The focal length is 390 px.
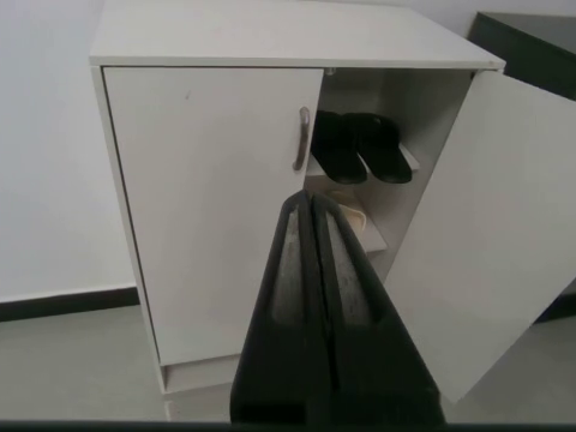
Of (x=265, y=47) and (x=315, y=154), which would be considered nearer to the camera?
(x=265, y=47)

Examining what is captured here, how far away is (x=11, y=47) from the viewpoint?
0.567 metres

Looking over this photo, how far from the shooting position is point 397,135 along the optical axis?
26.73 inches

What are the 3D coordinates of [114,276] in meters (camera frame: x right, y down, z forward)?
(-0.400, 0.139, 0.902)

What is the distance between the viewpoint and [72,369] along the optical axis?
841 millimetres

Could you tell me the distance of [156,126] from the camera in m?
0.413

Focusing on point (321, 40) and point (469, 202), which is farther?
point (469, 202)

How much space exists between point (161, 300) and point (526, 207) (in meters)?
0.534

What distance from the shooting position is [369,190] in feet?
2.710

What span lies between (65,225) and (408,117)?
2.243ft

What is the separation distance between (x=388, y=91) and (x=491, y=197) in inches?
11.25

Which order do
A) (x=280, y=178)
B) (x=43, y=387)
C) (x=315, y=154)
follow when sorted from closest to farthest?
(x=280, y=178) → (x=315, y=154) → (x=43, y=387)

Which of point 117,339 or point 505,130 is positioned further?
point 117,339

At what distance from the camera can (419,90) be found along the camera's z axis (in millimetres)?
643

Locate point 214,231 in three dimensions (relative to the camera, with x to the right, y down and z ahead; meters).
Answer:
(-0.100, 0.020, 0.533)

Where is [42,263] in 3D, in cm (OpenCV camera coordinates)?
(-52.4, 10.1, 82.9)

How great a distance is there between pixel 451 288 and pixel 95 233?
69.6 cm

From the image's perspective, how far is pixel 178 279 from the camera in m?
0.578

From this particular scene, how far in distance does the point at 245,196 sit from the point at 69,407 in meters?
0.634

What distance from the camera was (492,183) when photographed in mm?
559

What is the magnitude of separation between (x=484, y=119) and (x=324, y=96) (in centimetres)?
29.4

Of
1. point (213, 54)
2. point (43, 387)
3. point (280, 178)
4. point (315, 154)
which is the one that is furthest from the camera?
point (43, 387)

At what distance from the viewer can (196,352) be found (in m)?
0.723
